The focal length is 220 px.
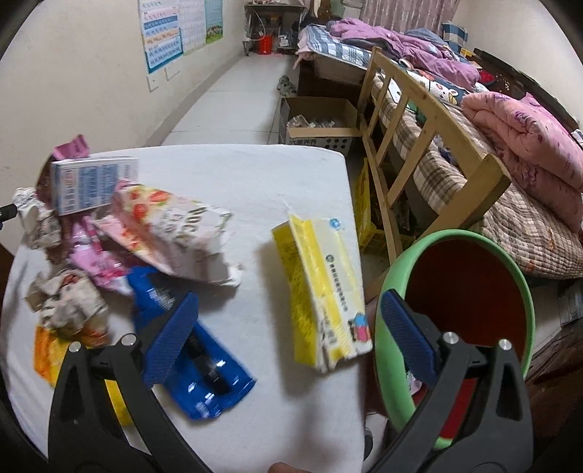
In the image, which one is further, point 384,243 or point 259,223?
point 384,243

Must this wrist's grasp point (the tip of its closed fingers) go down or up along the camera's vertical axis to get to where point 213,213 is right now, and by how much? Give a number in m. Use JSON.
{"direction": "up", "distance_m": 0.048}

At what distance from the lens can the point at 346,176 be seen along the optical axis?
0.274m

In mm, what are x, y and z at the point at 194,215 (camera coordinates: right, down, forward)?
(-73, -10, 160)

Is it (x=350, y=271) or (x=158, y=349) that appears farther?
(x=350, y=271)

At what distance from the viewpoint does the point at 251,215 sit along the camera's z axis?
230mm

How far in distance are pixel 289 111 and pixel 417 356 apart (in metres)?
0.854

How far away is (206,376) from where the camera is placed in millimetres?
127

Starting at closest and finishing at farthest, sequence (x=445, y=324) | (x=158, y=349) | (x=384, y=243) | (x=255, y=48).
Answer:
(x=158, y=349), (x=445, y=324), (x=384, y=243), (x=255, y=48)

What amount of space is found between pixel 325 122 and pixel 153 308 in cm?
96.2

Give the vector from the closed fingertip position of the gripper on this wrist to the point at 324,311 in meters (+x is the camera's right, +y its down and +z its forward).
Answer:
(0.022, 0.019, 0.011)

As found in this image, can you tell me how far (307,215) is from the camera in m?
0.234

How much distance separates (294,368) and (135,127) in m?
1.120

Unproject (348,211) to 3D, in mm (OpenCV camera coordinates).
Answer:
(64, -19, 242)

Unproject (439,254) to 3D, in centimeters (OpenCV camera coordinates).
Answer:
(17.8, 3.2, 22.4)

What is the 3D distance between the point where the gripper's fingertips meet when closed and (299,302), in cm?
2.5

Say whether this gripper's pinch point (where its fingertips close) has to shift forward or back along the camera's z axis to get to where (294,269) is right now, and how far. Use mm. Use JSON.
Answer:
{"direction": "forward", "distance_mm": 38}

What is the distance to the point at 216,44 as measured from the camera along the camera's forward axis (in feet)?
4.402

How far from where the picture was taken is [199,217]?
0.519 ft

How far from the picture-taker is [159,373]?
0.200ft

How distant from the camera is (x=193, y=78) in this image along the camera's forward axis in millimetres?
1191

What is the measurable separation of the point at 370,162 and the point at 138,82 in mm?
1067

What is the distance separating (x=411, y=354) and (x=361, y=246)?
25.84 inches

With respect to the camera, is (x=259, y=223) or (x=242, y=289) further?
(x=259, y=223)

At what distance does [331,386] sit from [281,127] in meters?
0.928

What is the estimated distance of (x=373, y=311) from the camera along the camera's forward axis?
0.575 feet

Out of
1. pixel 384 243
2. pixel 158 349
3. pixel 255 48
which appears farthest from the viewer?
pixel 255 48
